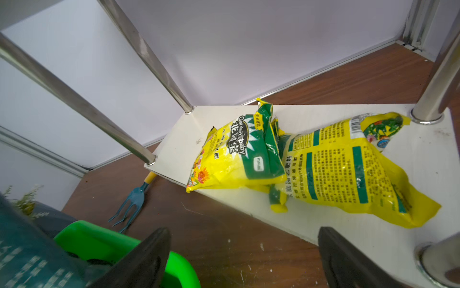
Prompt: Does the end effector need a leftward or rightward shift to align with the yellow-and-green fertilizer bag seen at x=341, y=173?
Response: Right

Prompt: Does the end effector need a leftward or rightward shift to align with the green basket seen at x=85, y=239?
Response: Left

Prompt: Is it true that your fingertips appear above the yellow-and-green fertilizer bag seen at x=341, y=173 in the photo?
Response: No

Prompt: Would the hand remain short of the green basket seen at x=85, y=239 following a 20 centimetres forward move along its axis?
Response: No

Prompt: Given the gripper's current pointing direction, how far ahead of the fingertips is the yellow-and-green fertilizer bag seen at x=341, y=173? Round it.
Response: About 5 centimetres

